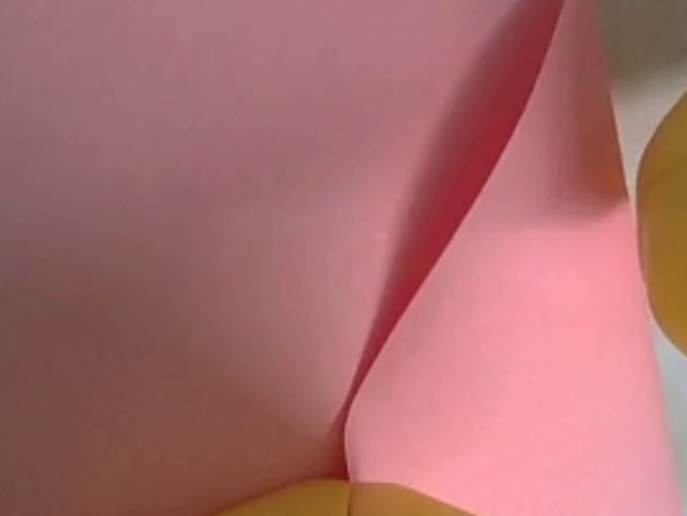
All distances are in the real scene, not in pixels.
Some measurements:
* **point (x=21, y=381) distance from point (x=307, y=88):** 2.9 centimeters
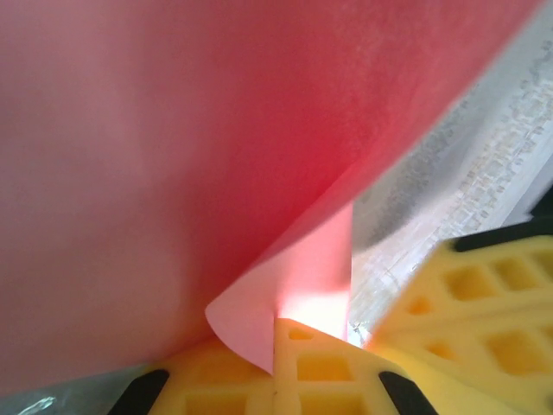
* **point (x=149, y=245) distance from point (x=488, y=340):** 6.8 centimeters
